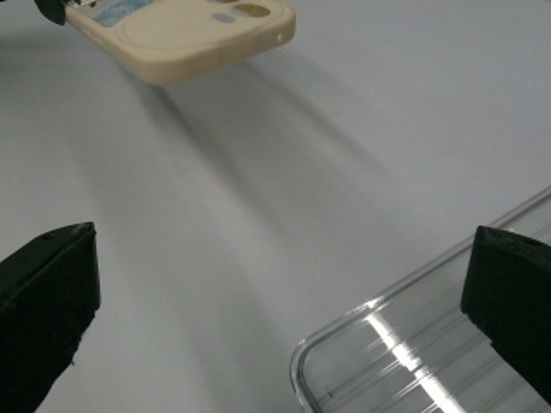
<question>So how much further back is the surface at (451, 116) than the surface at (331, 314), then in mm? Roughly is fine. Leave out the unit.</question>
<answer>77</answer>
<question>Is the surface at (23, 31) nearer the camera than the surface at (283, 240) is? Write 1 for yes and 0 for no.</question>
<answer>0</answer>
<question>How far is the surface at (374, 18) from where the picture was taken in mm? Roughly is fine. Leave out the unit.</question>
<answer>341</answer>
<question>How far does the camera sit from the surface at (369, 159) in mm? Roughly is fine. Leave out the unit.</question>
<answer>241</answer>
